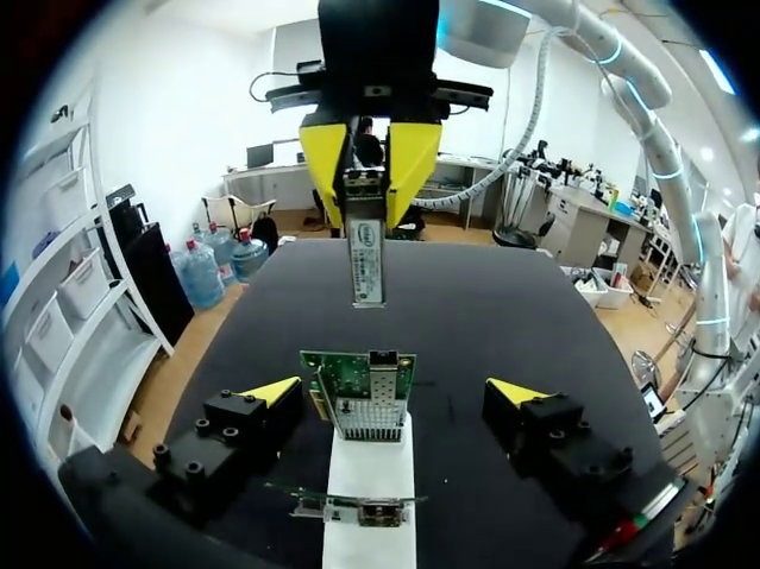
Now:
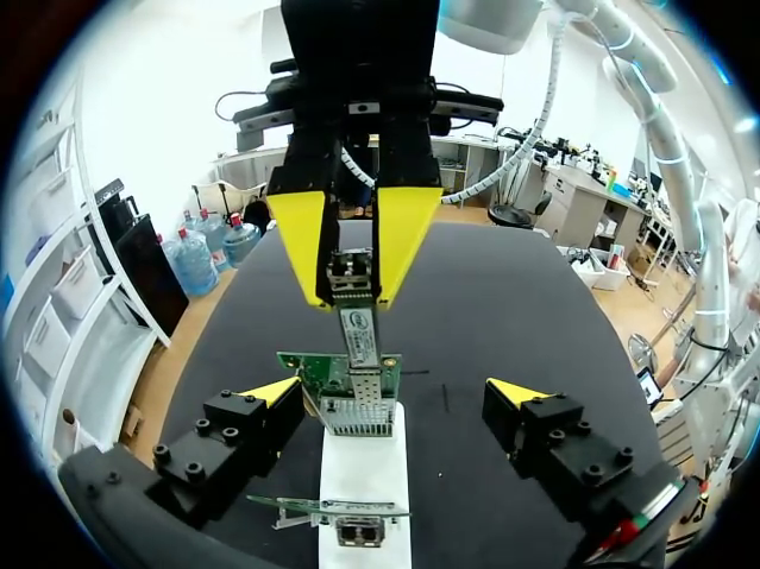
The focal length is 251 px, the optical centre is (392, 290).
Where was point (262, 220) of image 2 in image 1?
[270, 237]
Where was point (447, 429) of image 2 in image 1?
[453, 437]
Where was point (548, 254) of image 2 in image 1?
[551, 273]
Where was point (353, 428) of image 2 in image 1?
[364, 432]
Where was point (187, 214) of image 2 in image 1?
[196, 226]
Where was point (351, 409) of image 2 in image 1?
[365, 410]
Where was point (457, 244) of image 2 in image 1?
[462, 263]
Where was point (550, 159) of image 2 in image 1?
[553, 180]
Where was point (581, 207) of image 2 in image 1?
[584, 227]
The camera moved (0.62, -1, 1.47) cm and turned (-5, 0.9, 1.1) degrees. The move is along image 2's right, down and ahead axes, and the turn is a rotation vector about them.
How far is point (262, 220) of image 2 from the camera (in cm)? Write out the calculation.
In image 1: (270, 237)
Lens distortion: too large to triangulate
Depth ≈ 177.8 cm
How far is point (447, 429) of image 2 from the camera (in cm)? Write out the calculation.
In image 1: (453, 437)
Lens distortion: too large to triangulate
Depth ≈ 22.6 cm
